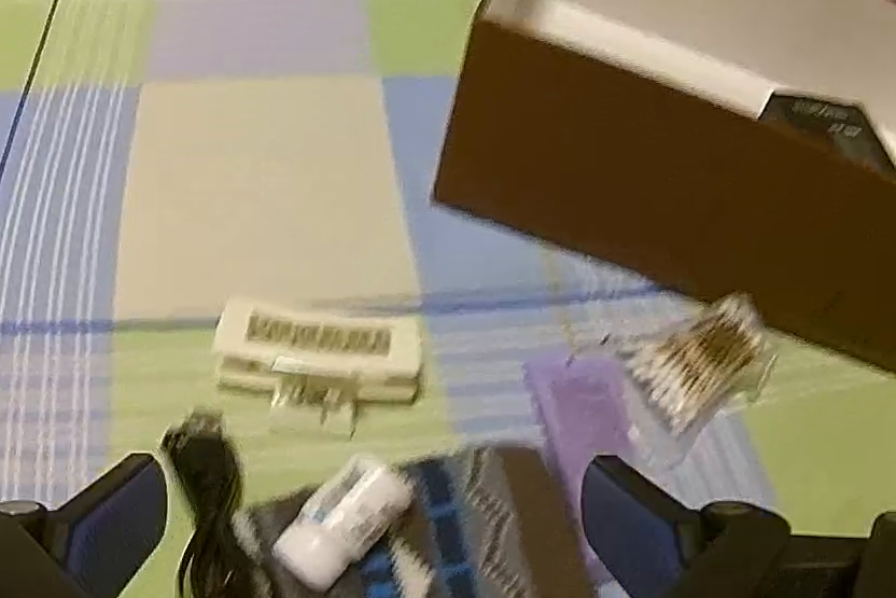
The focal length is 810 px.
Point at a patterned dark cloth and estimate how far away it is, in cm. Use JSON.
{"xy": [463, 580], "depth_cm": 27.7}
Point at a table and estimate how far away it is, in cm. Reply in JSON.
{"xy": [205, 149], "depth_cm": 42.9}
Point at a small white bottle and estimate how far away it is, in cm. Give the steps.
Position in the image: (350, 531)
Endpoints: (290, 573), (394, 469)
Size in pixels = sqrt((394 - 290)**2 + (573 - 469)**2) = 147 px
Physical size ~ 5.1 cm
Depth = focal length * physical size / size in pixels = 810 * 5.1 / 147 = 28.1 cm
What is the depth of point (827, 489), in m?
0.338
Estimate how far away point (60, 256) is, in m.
0.373
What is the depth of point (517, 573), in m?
0.278
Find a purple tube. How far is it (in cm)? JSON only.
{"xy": [576, 418], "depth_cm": 33.5}
